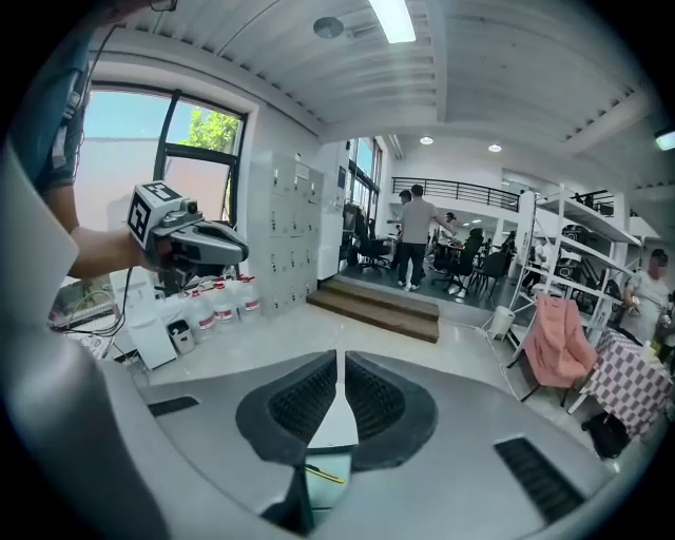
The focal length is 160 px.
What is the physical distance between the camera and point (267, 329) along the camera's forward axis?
2172mm

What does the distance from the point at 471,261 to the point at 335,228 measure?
10.270ft

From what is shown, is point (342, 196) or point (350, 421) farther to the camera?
point (342, 196)

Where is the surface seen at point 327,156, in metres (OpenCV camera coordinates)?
(-0.344, -3.043, 3.630)

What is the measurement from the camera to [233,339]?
183.9 cm

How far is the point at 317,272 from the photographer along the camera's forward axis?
10.963ft

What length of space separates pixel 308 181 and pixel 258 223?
1112 millimetres

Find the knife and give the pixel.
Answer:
(325, 477)

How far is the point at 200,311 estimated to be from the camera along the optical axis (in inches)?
62.50

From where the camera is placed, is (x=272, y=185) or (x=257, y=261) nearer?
(x=272, y=185)

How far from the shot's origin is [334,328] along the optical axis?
2.382 metres

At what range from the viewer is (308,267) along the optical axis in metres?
3.033

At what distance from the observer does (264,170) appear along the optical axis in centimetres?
192.6

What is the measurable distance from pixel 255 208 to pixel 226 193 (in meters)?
0.897

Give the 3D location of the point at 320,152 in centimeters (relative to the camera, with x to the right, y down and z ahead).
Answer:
(-50.4, -295.9, 336.0)

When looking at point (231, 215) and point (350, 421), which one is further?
point (231, 215)

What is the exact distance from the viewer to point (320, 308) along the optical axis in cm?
296.4

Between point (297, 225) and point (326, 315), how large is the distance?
1.620m
